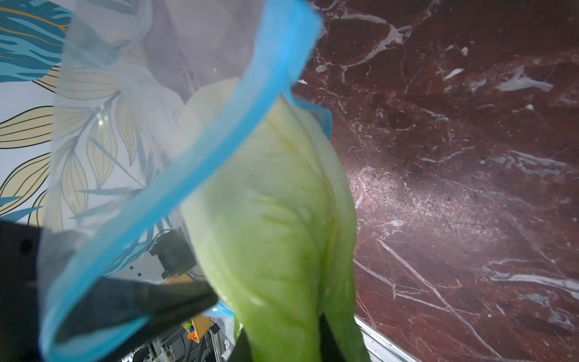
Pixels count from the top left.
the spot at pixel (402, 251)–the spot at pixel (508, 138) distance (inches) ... 5.4
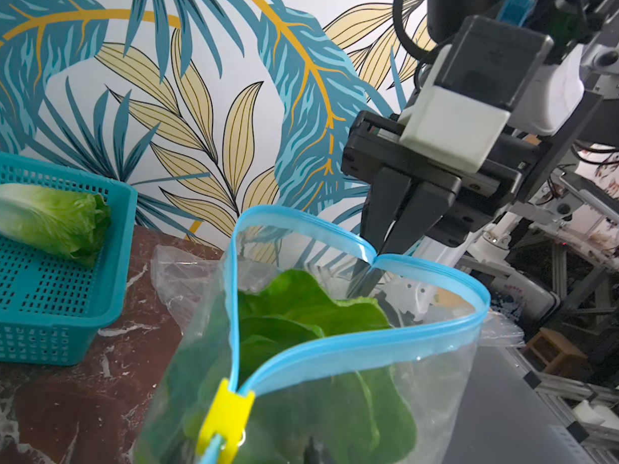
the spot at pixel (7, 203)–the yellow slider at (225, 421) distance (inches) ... 22.3
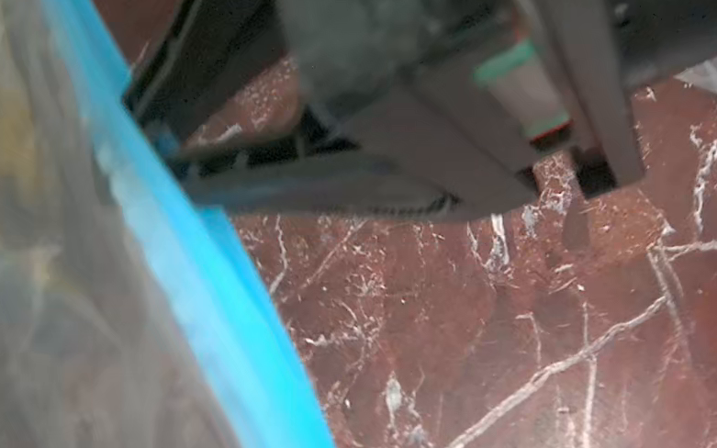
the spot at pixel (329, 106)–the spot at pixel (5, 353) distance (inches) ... 10.3
